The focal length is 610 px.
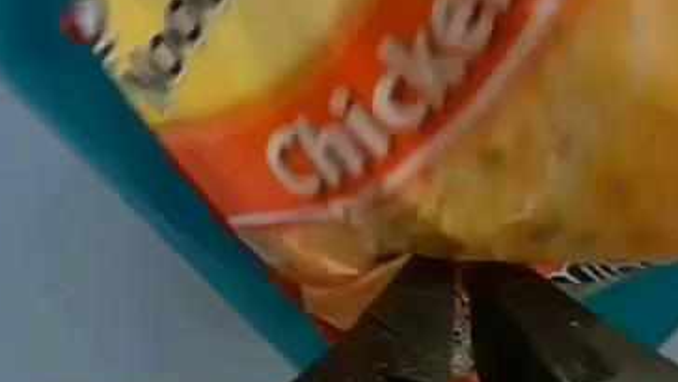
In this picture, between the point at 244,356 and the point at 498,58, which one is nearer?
the point at 498,58

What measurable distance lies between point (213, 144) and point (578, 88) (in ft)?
0.18

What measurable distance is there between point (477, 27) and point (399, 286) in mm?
37

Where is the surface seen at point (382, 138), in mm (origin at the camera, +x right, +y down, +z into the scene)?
(6, -7, 86)

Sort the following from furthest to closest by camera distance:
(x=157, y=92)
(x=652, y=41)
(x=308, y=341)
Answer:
(x=308, y=341), (x=157, y=92), (x=652, y=41)

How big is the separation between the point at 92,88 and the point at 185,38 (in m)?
0.10

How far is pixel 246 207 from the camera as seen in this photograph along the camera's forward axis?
99 mm

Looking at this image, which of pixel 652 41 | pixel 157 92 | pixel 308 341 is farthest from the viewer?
pixel 308 341

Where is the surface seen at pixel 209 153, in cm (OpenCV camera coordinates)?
(-2.0, -0.6, 9.7)

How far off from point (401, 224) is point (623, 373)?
39 mm

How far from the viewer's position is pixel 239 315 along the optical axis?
0.18 m

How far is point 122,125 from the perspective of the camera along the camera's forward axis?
0.18 m

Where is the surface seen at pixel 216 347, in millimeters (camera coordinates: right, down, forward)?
(-34, 44, 179)

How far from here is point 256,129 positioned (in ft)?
0.30

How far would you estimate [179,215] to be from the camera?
0.18 meters

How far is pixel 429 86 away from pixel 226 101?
0.03 m

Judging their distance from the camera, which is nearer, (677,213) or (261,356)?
(677,213)

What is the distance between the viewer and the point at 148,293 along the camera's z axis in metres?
0.18

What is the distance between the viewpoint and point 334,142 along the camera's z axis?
88mm

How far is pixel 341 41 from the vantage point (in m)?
0.08

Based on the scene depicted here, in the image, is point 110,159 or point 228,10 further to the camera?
point 110,159

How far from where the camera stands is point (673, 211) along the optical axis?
0.08m
